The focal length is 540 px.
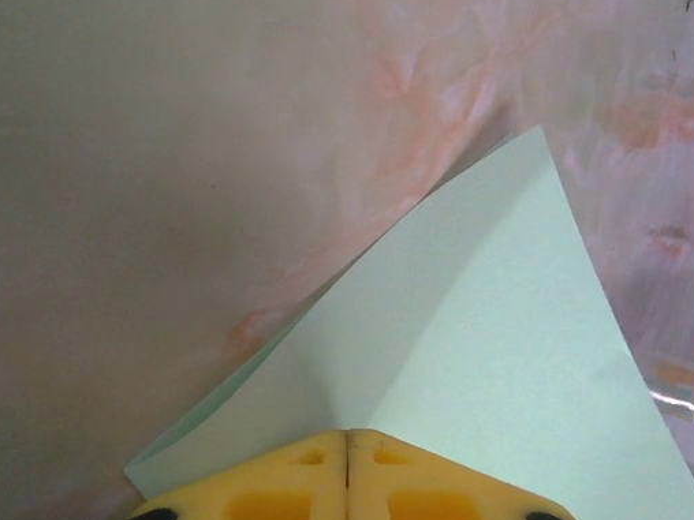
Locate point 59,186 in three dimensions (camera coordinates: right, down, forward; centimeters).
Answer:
(-3.0, -0.8, 5.5)

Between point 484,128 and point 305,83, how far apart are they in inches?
1.94

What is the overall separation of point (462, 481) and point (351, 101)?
0.187 ft

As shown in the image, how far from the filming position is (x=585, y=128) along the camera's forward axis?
147 mm

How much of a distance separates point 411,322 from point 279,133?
0.04m

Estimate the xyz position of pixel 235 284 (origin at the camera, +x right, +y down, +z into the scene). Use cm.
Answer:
(-1.5, 0.3, 7.4)

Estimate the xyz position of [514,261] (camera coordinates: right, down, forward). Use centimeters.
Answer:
(3.8, 0.0, 12.1)

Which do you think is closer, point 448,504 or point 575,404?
point 448,504

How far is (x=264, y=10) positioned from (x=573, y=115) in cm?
10.0

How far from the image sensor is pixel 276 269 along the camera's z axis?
78 mm

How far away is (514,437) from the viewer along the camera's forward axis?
0.437ft

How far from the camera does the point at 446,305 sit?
10.7 centimetres

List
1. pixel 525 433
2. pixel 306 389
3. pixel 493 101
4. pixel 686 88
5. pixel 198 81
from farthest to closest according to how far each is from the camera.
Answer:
pixel 686 88, pixel 525 433, pixel 493 101, pixel 306 389, pixel 198 81

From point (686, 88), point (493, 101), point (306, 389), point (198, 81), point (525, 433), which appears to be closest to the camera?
point (198, 81)

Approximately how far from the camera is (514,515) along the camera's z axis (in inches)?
2.50

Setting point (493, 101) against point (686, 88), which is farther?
point (686, 88)

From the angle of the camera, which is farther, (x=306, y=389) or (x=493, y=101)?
(x=493, y=101)

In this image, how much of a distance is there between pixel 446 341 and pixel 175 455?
5.7 centimetres

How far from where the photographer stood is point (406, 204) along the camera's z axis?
0.10m

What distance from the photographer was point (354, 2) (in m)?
0.08

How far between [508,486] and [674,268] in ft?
0.74

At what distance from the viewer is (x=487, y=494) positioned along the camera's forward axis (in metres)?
0.07

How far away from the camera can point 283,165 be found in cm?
7.6
